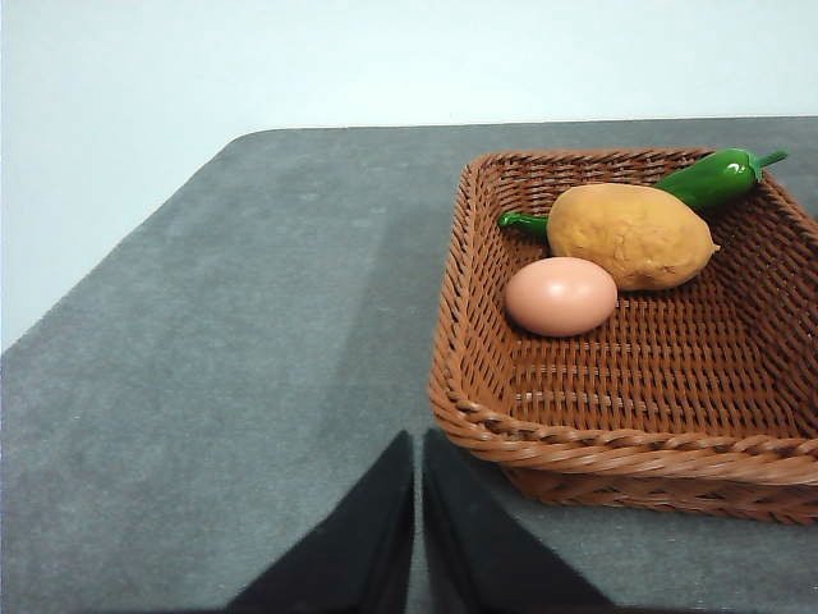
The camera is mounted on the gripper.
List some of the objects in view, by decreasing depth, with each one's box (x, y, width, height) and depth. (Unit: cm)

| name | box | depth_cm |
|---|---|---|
| green chili pepper | [497, 148, 292, 91] | 35.9 |
| pink egg | [505, 257, 112, 79] | 30.0 |
| brown wicker basket | [429, 148, 389, 374] | 28.1 |

